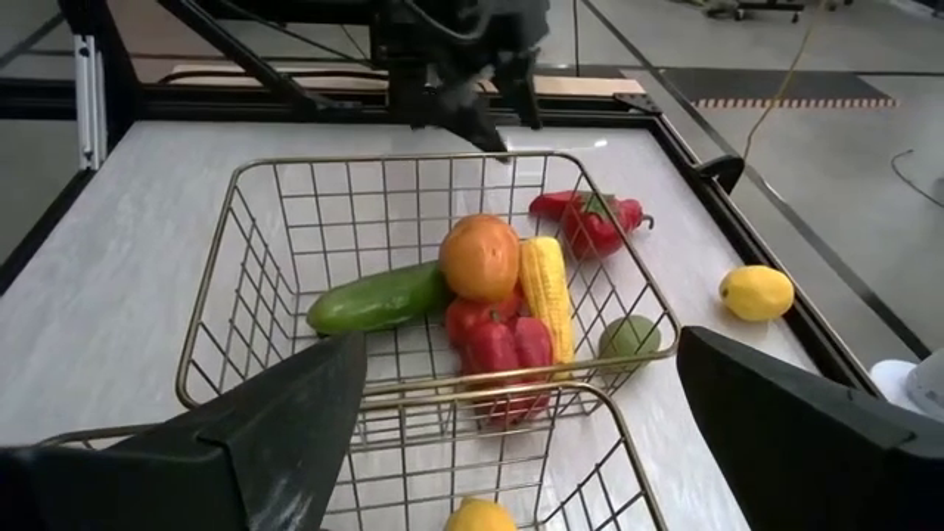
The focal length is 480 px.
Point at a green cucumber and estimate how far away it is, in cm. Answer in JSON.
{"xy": [376, 300], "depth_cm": 38.8}
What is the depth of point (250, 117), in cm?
63.7
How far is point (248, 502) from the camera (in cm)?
6.3
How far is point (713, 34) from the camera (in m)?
3.854
